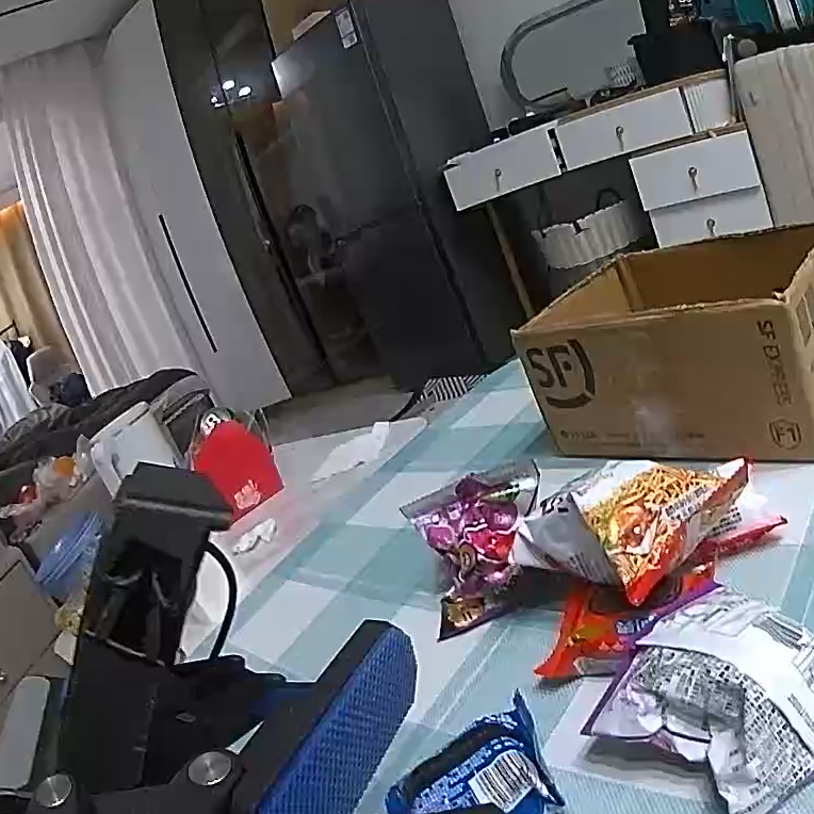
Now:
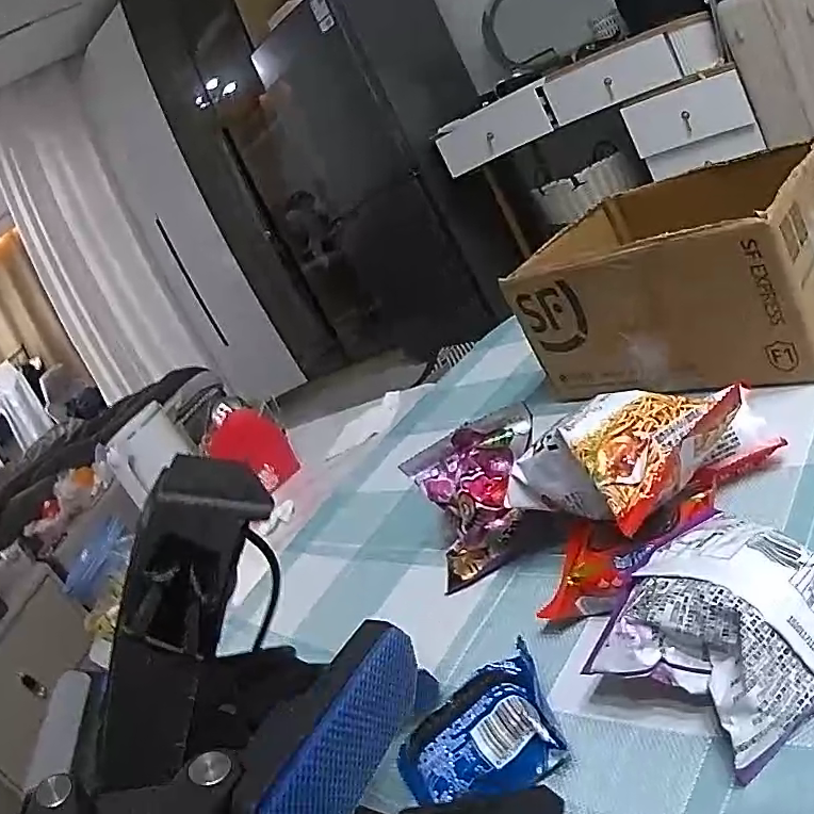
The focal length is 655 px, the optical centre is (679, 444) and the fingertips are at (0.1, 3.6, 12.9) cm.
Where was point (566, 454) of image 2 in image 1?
[576, 518]
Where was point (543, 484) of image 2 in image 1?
[550, 544]
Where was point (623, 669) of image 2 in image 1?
[625, 733]
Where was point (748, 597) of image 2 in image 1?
[753, 674]
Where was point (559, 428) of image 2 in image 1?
[571, 492]
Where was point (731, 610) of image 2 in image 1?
[736, 686]
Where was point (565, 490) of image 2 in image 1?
[570, 552]
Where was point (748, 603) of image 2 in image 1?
[753, 680]
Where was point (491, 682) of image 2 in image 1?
[490, 735]
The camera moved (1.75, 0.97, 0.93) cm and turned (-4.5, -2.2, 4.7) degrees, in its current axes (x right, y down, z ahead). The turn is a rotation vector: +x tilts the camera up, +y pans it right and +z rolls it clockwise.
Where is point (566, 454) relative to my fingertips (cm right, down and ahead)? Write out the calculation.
Match in image 1: (576, 518)
Lens distortion: small
Without the rotation = (576, 518) rotated by (4.5, 2.2, -4.7) degrees = (606, 473)
Shift in x = 606 - 566 = 40 px
Pixels from centre = 606 - 679 = -73 px
Depth = (focal length × move right - pixels from centre × move ahead) / shift = (655 × 1.75 - (-73) × 0.93) / 40 = (1146.25 - (-67.89)) / 40 = 1214.14 / 40 = 30.4 cm
Right of the camera = (x - centre x) × depth / focal length = (566 - 679) × 30.4 / 655 = -5.2 cm
Down from the camera = (y - centre y) × depth / focal length = (454 - 444) × 30.4 / 655 = 0.5 cm
From the fingertips = (right, down, depth) - fingertips = (-5.2, 0.5, 30.4) - (0.1, 3.6, 12.9) = (-5.3, -3.1, 17.5) cm
If I closed now, would that point be between the fingertips? no
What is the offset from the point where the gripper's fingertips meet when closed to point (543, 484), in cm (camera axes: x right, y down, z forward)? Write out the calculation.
Match in image 1: (550, 544)
Lens distortion: small
Without the rotation = (550, 544) rotated by (4.5, 2.2, -4.7) degrees = (583, 500)
Shift in x = 583 - 543 = 40 px
Pixels from centre = 583 - 679 = -96 px
Depth = (focal length × move right - pixels from centre × move ahead) / shift = (655 × 1.75 - (-96) × 0.93) / 40 = (1146.25 - (-89.28)) / 40 = 1235.53 / 40 = 30.9 cm
Right of the camera = (x - centre x) × depth / focal length = (543 - 679) × 30.9 / 655 = -6.4 cm
Down from the camera = (y - centre y) × depth / focal length = (484 - 444) × 30.9 / 655 = 1.9 cm
From the fingertips = (right, down, depth) - fingertips = (-6.4, 1.9, 30.9) - (0.1, 3.6, 12.9) = (-6.5, -1.7, 18.0) cm
If I closed now, would that point be between the fingertips? no
